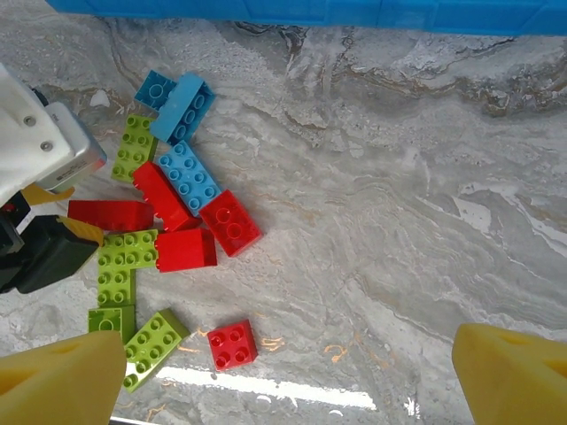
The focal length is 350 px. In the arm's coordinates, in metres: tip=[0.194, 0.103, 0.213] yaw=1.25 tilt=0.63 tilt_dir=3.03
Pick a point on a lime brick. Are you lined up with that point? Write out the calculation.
Lime brick: at (162, 334)
Spot straight below the gripper: (323, 294)
Gap right in the image ~ -0.131 m
Gap up in the image ~ -0.030 m
Image right, in the arm's axes = (cos(yaw), sin(yaw)) = (cos(1.25), sin(1.25)) = (0.315, 0.949)
Image up, in the arm's axes = (-sin(yaw), cos(yaw)) = (-0.949, 0.315)
Move = gap right * image right + gap up * image up = -0.131 * (0.315, 0.949) + (-0.030) * (-0.949, 0.315) = (-0.013, -0.134) m
Goal = tip + move = (0.194, 0.103) + (-0.013, -0.134) = (0.181, -0.031) m
Length of the move = sqrt((-0.013)**2 + (-0.134)**2) = 0.135 m
Lined up (within 0.02 m)? 0.135 >= 0.02, so no
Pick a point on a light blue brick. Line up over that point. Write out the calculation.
Light blue brick: at (180, 164)
Spot straight below the gripper: (323, 294)
Gap right in the image ~ -0.119 m
Gap up in the image ~ 0.113 m
Image right, in the arm's axes = (cos(yaw), sin(yaw)) = (cos(1.25), sin(1.25)) = (0.315, 0.949)
Image up, in the arm's axes = (-sin(yaw), cos(yaw)) = (-0.949, 0.315)
Move = gap right * image right + gap up * image up = -0.119 * (0.315, 0.949) + 0.113 * (-0.949, 0.315) = (-0.145, -0.077) m
Goal = tip + move = (0.194, 0.103) + (-0.145, -0.077) = (0.049, 0.026) m
Length of the move = sqrt((-0.145)**2 + (-0.077)**2) = 0.164 m
Lined up before the move (within 0.02 m)? 0.164 >= 0.02, so no
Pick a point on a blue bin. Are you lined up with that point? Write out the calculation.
Blue bin: at (469, 17)
Spot straight below the gripper: (323, 294)
Gap right in the image ~ 0.123 m
Gap up in the image ~ 0.208 m
Image right, in the arm's axes = (cos(yaw), sin(yaw)) = (cos(1.25), sin(1.25)) = (0.315, 0.949)
Image up, in the arm's axes = (-sin(yaw), cos(yaw)) = (-0.949, 0.315)
Move = gap right * image right + gap up * image up = 0.123 * (0.315, 0.949) + 0.208 * (-0.949, 0.315) = (-0.159, 0.182) m
Goal = tip + move = (0.194, 0.103) + (-0.159, 0.182) = (0.035, 0.285) m
Length of the move = sqrt((-0.159)**2 + 0.182**2) = 0.242 m
Lined up (within 0.02 m)? 0.242 >= 0.02, so no
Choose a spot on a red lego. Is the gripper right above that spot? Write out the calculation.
Red lego: at (225, 216)
Spot straight below the gripper: (323, 294)
Gap right in the image ~ -0.078 m
Gap up in the image ~ 0.066 m
Image right, in the arm's axes = (cos(yaw), sin(yaw)) = (cos(1.25), sin(1.25)) = (0.315, 0.949)
Image up, in the arm's axes = (-sin(yaw), cos(yaw)) = (-0.949, 0.315)
Move = gap right * image right + gap up * image up = -0.078 * (0.315, 0.949) + 0.066 * (-0.949, 0.315) = (-0.087, -0.053) m
Goal = tip + move = (0.194, 0.103) + (-0.087, -0.053) = (0.107, 0.050) m
Length of the move = sqrt((-0.087)**2 + (-0.053)**2) = 0.102 m
Lined up (within 0.02 m)? 0.102 >= 0.02, so no
